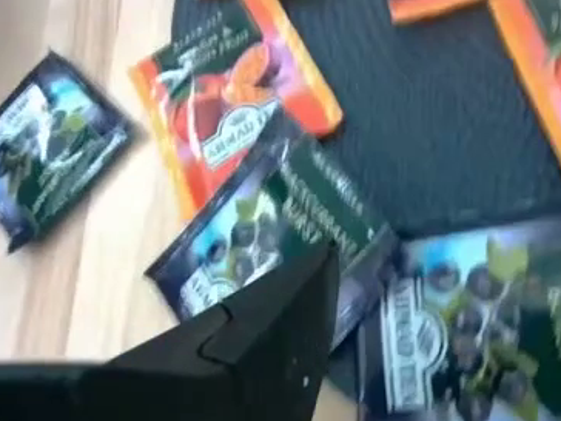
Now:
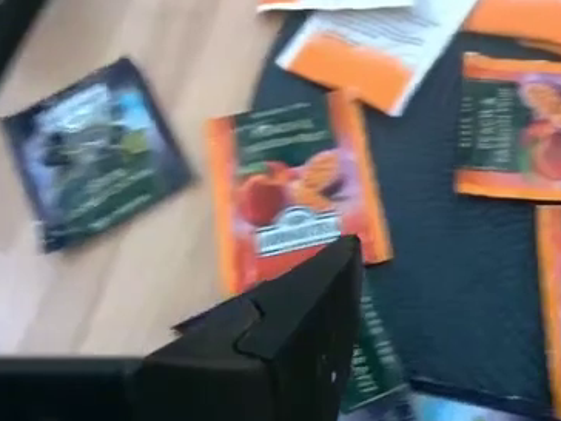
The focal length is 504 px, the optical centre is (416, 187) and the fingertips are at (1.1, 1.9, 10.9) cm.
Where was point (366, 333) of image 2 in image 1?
[335, 199]
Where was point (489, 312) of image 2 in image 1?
[471, 130]
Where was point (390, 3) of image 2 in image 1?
out of view
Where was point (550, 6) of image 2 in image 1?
out of view
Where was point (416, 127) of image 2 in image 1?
out of view
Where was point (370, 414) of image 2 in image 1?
[358, 282]
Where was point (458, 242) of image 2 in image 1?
[413, 75]
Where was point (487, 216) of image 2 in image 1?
[439, 38]
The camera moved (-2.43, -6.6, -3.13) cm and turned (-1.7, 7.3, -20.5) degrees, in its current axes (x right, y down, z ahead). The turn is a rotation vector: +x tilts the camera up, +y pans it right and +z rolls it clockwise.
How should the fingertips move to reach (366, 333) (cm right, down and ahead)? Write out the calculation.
In image 1: (335, 199)
Lens distortion: small
With the camera's turn undone = (335, 199) rotated by (1.7, -7.3, 20.5) degrees = (272, 143)
Disparity in y = 143 - 333 = -190 px
Pixels from centre = 143 - 187 = -44 px
Depth = (focal length · move down - pixels from centre · move ahead) / disparity = (504 · (-6.6) - (-44) · (-3.13)) / (-190) = (-3326.4 - 137.72) / (-190) = -3464.12 / (-190) = 18.2 cm
Right of the camera = (x - centre x) · depth / focal length = (366 - 416) · 18.2 / 504 = -1.8 cm
Down from the camera = (y - centre y) · depth / focal length = (333 - 187) · 18.2 / 504 = 5.3 cm
Offset = (right, down, depth) - fingertips = (-1.8, 5.3, 18.2) - (1.1, 1.9, 10.9) = (-2.9, 3.4, 7.3) cm
If I closed now, would that point be between the fingertips? no
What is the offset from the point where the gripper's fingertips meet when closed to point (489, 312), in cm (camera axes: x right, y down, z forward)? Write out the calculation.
In image 1: (471, 130)
Lens distortion: small
With the camera's turn undone = (471, 130) rotated by (1.7, -7.3, 20.5) degrees = (427, 127)
Disparity in y = 127 - 312 = -185 px
Pixels from centre = 127 - 187 = -60 px
Depth = (focal length · move down - pixels from centre · move ahead) / disparity = (504 · (-6.6) - (-60) · (-3.13)) / (-185) = (-3326.4 - 187.8) / (-185) = -3514.2 / (-185) = 19.0 cm
Right of the camera = (x - centre x) · depth / focal length = (489 - 416) · 19.0 / 504 = 2.8 cm
Down from the camera = (y - centre y) · depth / focal length = (312 - 187) · 19.0 / 504 = 4.7 cm
Offset = (right, down, depth) - fingertips = (2.8, 4.7, 19.0) - (1.1, 1.9, 10.9) = (1.7, 2.8, 8.1) cm
If I closed now, would that point be between the fingertips? no
